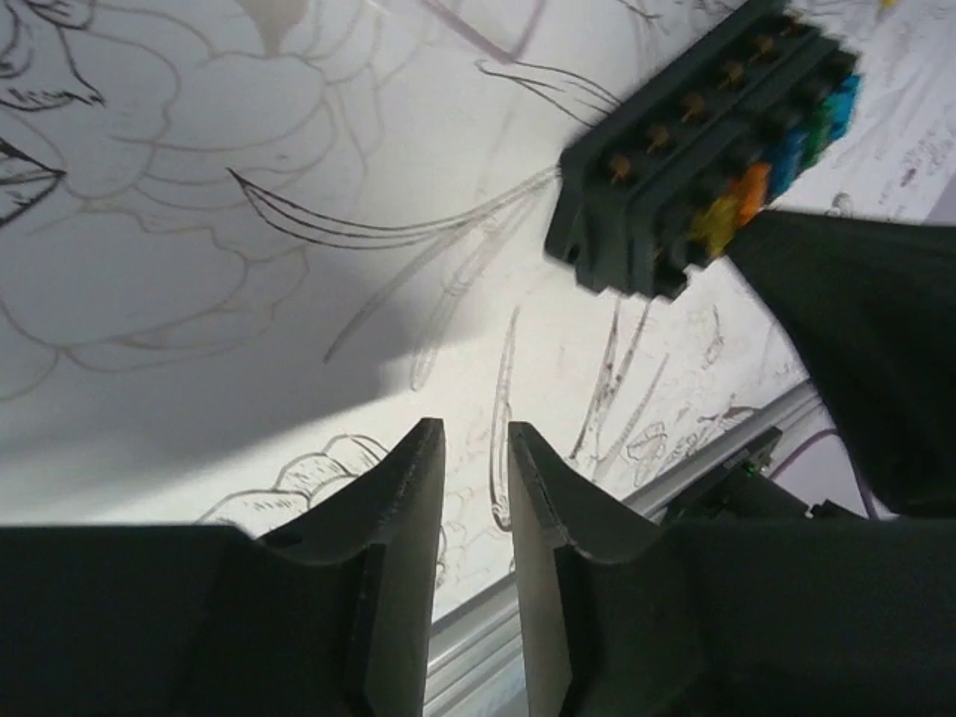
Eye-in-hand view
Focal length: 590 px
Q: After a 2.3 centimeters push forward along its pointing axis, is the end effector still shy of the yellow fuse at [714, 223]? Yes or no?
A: yes
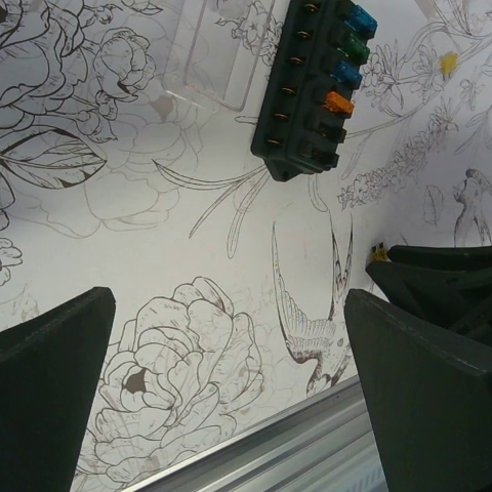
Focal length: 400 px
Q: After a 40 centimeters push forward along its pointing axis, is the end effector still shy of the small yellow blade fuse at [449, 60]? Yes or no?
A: no
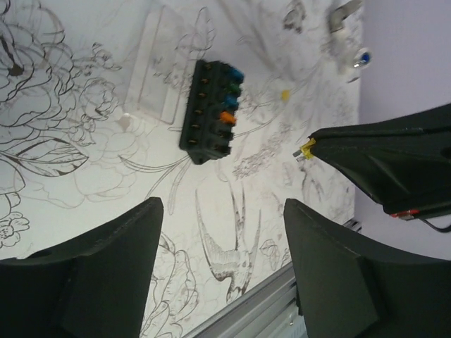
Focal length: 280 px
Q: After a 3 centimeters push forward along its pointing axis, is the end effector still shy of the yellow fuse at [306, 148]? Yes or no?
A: yes
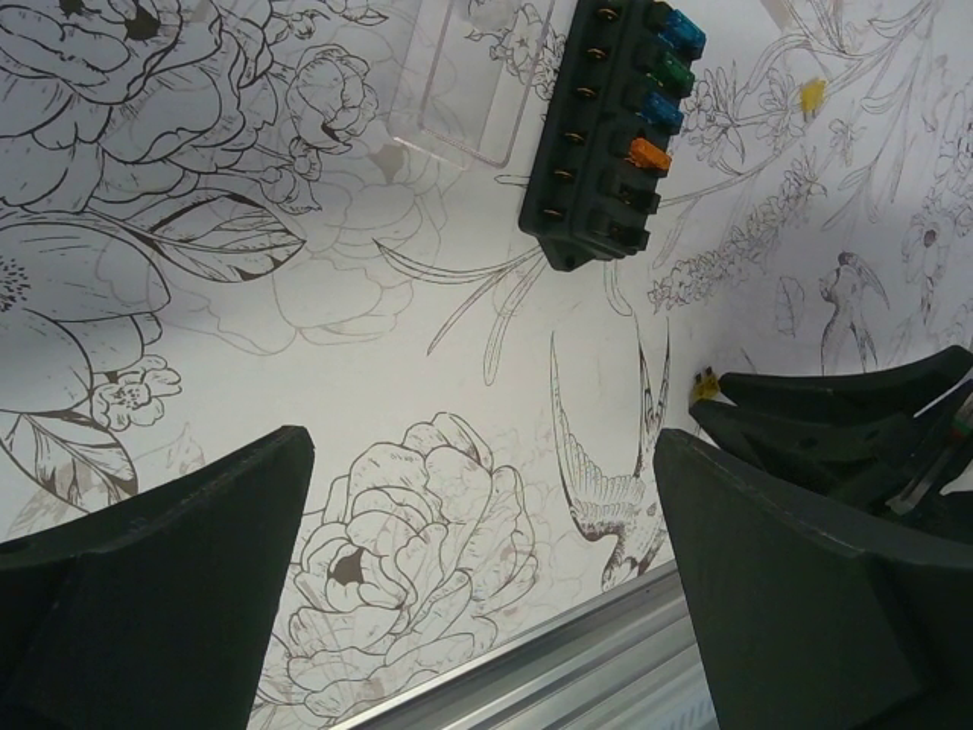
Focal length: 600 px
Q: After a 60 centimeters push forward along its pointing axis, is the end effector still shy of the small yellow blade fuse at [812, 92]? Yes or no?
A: no
